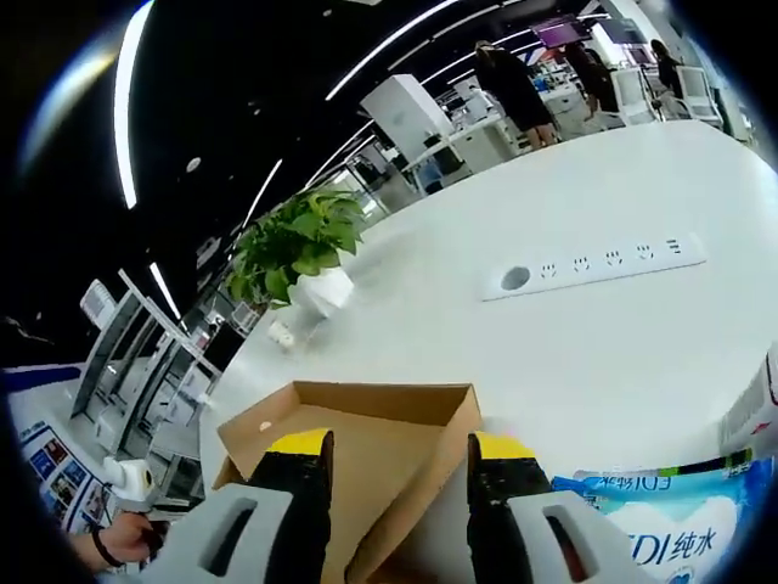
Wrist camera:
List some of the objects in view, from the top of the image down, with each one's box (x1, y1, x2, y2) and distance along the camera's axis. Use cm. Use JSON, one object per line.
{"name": "green potted plant", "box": [227, 191, 363, 316], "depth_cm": 49.9}
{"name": "white chair", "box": [231, 302, 260, 336], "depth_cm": 423.4}
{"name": "monitor", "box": [204, 322, 244, 371], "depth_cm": 214.8}

